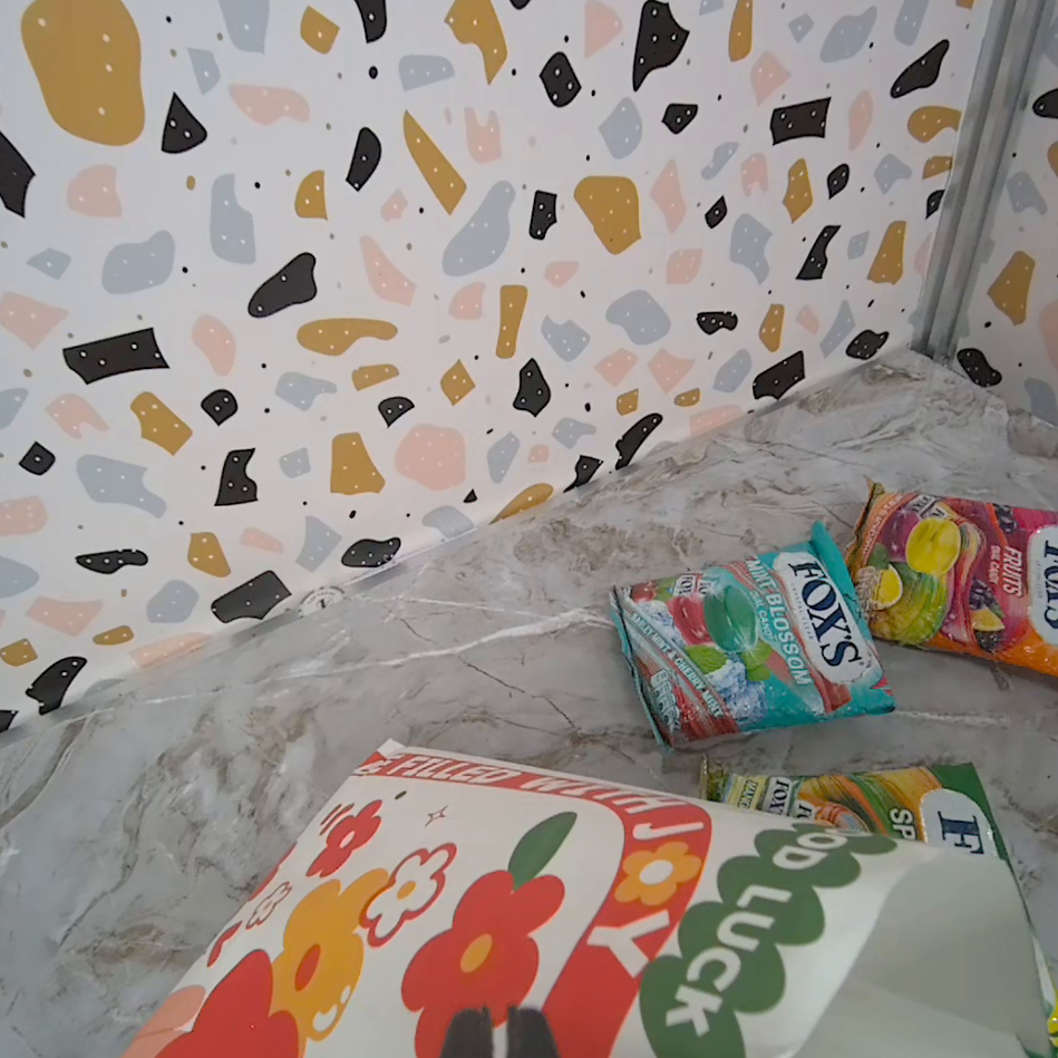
In standard image pixel coordinates, would the check x(the orange packet at x=987, y=581) > x(the teal packet at x=741, y=641) pass?
Yes.
Which way should a wrist camera swing, left or right, to re-center its view from the orange packet at x=987, y=581 to the teal packet at x=741, y=641?
Left.
